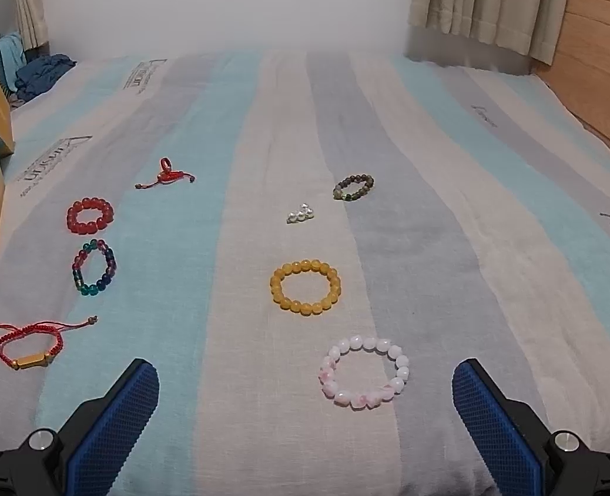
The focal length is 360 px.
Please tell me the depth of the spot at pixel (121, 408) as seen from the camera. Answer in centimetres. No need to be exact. 8 centimetres
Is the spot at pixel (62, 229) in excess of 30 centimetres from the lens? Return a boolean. true
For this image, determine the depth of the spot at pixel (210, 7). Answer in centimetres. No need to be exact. 108 centimetres
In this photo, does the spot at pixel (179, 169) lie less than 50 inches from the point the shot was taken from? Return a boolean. true
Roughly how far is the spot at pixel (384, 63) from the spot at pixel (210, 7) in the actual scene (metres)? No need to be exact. 0.66 metres
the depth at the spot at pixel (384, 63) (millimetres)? 1130 millimetres
